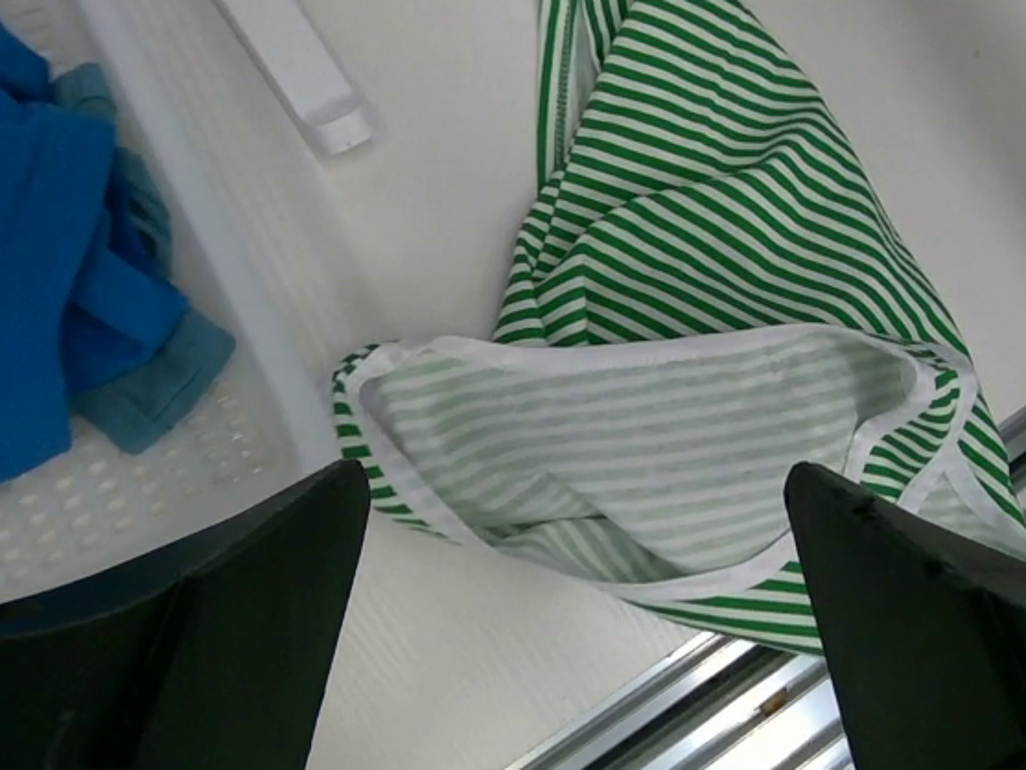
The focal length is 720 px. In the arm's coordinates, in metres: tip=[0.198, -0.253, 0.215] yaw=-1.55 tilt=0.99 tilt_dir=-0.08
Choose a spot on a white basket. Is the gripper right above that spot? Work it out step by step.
White basket: at (93, 509)
Going straight down, the gripper lands at: (523, 478)
Error right in the image: about -0.193 m
Error up in the image: about -0.017 m
Image right, in the arm's axes = (cos(yaw), sin(yaw)) = (cos(-1.55), sin(-1.55)) = (0.021, -1.000)
Image up, in the arm's axes = (-sin(yaw), cos(yaw)) = (1.000, 0.021)
Move = error right * image right + error up * image up = -0.193 * (0.021, -1.000) + (-0.017) * (1.000, 0.021) = (-0.021, 0.193) m
Target = tip + move = (0.198, -0.253) + (-0.021, 0.193) = (0.177, -0.060) m
Distance to move = sqrt((-0.021)^2 + 0.193^2) = 0.194 m
Lined up (within 0.02 m)? 0.194 >= 0.02, so no
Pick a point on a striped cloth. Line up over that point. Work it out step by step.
Striped cloth: at (706, 205)
Going straight down, the gripper lands at: (523, 478)
Error right in the image: about 0.086 m
Error up in the image: about 0.133 m
Image right, in the arm's axes = (cos(yaw), sin(yaw)) = (cos(-1.55), sin(-1.55)) = (0.021, -1.000)
Image up, in the arm's axes = (-sin(yaw), cos(yaw)) = (1.000, 0.021)
Move = error right * image right + error up * image up = 0.086 * (0.021, -1.000) + 0.133 * (1.000, 0.021) = (0.135, -0.083) m
Target = tip + move = (0.198, -0.253) + (0.135, -0.083) = (0.333, -0.336) m
Distance to move = sqrt(0.135^2 + (-0.083)^2) = 0.158 m
Lined up before the move (within 0.02 m)? 0.158 >= 0.02, so no
